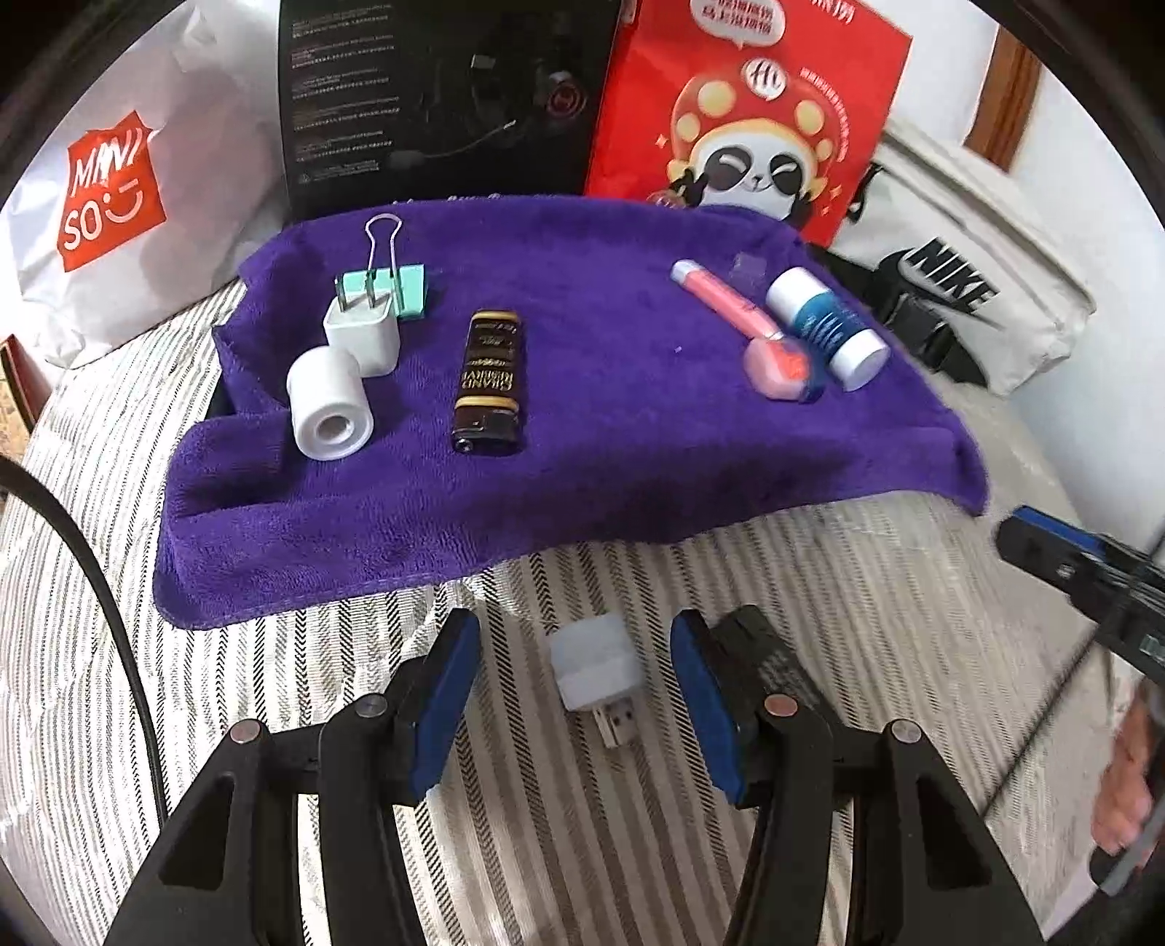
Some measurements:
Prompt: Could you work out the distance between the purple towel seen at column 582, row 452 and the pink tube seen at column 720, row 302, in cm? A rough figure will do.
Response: 14 cm

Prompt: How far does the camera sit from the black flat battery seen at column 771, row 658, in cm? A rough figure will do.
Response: 12 cm

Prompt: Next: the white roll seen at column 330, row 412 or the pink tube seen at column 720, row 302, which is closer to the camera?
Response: the white roll

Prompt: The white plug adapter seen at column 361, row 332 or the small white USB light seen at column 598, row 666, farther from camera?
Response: the white plug adapter

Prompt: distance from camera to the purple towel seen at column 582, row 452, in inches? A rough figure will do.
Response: 6 in

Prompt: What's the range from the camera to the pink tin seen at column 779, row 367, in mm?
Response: 182 mm

